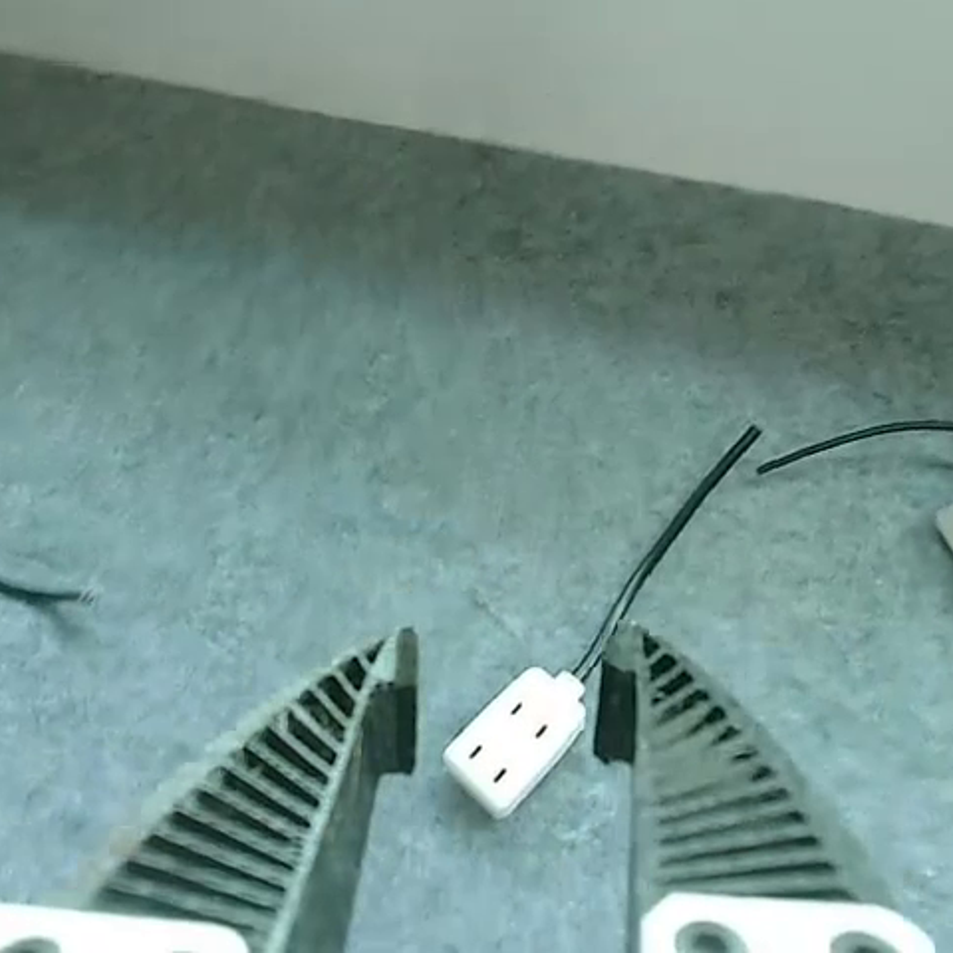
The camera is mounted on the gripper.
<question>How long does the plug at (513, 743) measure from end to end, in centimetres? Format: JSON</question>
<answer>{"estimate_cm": 5.8}</answer>
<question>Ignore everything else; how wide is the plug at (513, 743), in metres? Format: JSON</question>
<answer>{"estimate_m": 0.033}</answer>
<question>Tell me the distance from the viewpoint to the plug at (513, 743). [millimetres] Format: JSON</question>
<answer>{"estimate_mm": 327}</answer>
